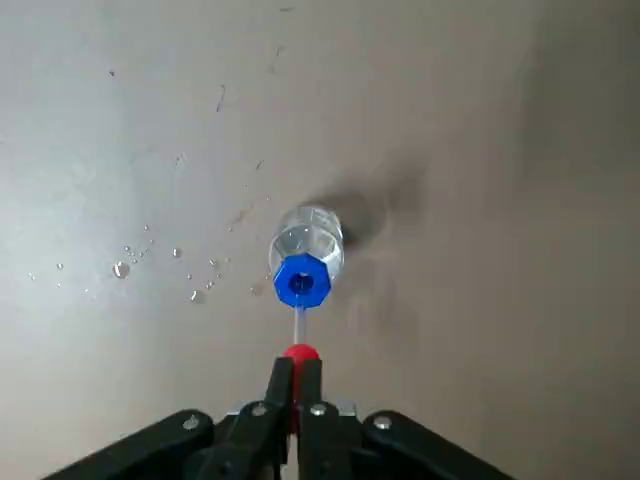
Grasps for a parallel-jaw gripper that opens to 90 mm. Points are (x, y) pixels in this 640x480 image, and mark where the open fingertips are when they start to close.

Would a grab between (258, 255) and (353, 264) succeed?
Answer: Yes

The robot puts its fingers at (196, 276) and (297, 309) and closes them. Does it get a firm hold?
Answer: No

